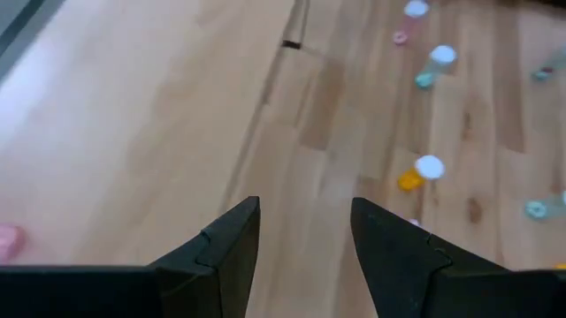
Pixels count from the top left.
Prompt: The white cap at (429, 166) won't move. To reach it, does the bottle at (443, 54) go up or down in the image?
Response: Down

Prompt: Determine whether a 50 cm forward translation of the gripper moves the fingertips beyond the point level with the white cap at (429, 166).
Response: Yep

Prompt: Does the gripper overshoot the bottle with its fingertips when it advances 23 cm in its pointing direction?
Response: Nope

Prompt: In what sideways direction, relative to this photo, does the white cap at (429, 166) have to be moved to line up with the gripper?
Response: Left

